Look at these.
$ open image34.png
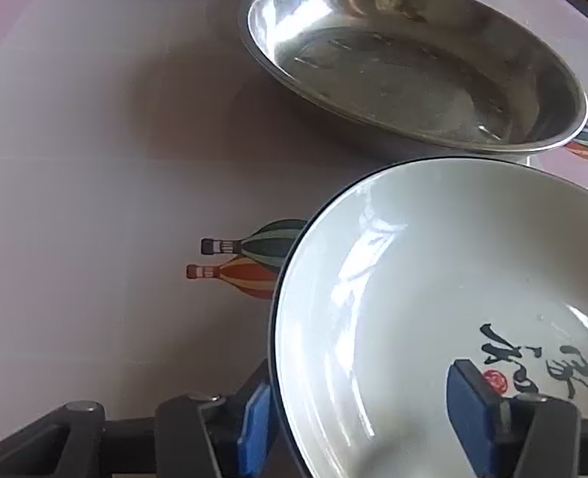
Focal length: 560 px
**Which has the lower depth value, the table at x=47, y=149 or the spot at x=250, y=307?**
spot at x=250, y=307

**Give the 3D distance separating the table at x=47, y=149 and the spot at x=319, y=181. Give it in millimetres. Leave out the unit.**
124

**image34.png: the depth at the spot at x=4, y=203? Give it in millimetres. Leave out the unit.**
209

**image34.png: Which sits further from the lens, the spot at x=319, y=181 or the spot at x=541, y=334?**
spot at x=319, y=181

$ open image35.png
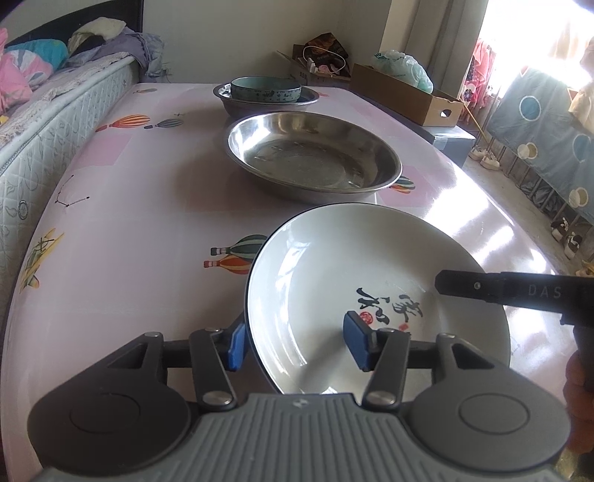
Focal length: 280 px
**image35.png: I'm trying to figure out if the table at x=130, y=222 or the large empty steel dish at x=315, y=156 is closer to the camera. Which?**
table

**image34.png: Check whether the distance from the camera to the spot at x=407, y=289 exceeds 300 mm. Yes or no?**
no

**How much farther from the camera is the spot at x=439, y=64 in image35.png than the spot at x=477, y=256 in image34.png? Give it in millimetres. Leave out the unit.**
860

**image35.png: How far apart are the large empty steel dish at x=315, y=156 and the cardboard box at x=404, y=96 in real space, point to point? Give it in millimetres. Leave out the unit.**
715

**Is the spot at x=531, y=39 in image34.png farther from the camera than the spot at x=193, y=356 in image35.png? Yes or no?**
yes

